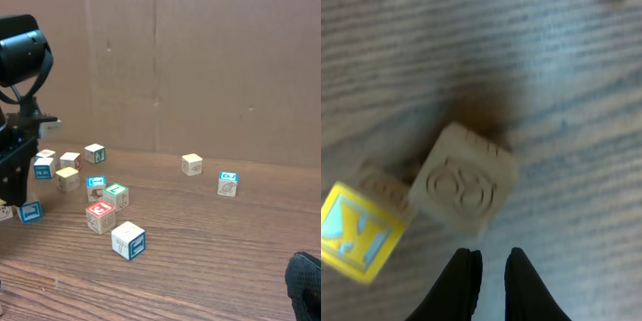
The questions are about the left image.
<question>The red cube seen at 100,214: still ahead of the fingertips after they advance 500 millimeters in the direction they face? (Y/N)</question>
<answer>N</answer>
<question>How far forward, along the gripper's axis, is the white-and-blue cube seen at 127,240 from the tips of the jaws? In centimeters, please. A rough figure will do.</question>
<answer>20 centimeters</answer>
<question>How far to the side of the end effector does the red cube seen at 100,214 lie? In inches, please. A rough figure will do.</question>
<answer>3 inches to the left</answer>
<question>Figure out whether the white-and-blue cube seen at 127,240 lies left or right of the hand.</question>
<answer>Left</answer>
